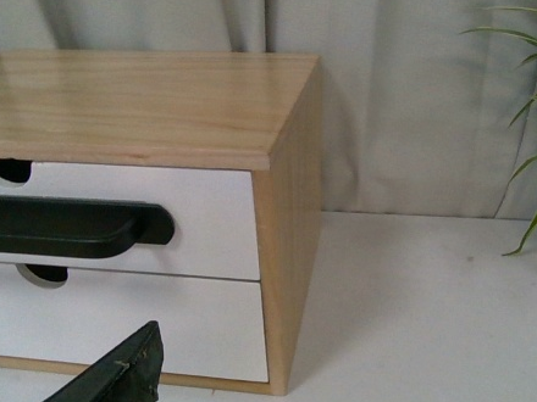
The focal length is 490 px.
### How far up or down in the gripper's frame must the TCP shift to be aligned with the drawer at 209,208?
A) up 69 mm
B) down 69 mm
B)

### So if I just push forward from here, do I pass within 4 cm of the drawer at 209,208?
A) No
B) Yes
A)

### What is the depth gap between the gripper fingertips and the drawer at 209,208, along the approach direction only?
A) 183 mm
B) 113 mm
A)

